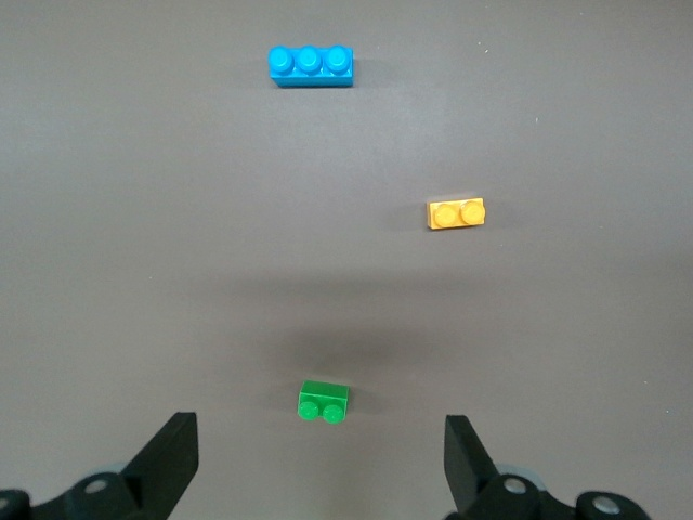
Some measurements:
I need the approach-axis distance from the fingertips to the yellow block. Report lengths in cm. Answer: The fingertips would draw even with the yellow block after a forward move of 33.0 centimeters.
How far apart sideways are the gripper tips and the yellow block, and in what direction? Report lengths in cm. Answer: Compared with the fingertips, the yellow block sits off to the side by 12.4 centimeters right.
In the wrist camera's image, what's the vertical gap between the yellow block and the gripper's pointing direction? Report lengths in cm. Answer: For the arm to point straight at the yellow block, its up/down shift in the gripper's own frame is 9.2 centimeters up.
